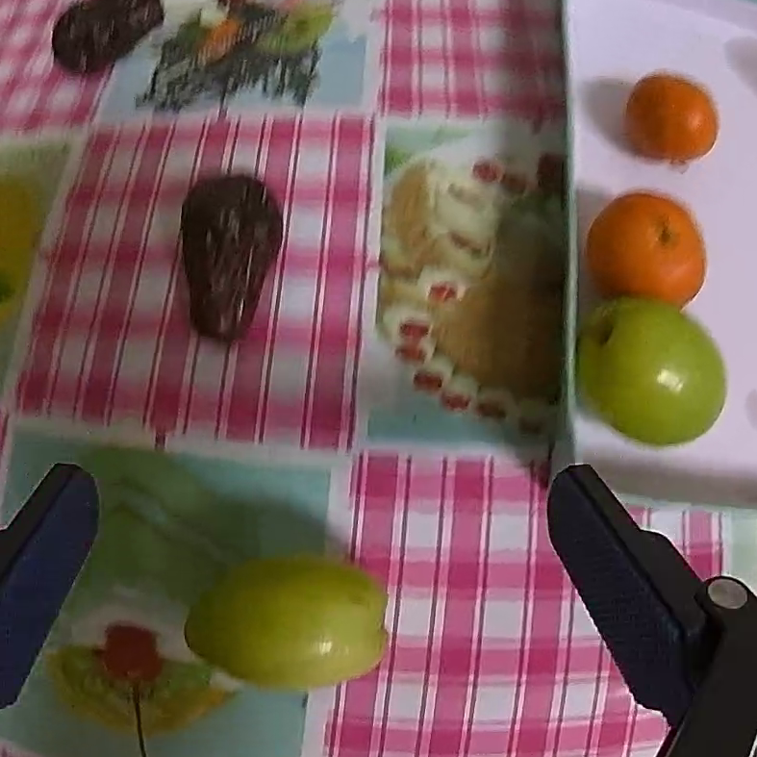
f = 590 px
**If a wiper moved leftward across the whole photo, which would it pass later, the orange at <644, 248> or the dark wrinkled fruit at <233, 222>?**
the dark wrinkled fruit

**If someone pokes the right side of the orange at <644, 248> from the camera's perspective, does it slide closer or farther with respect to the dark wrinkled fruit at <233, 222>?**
closer

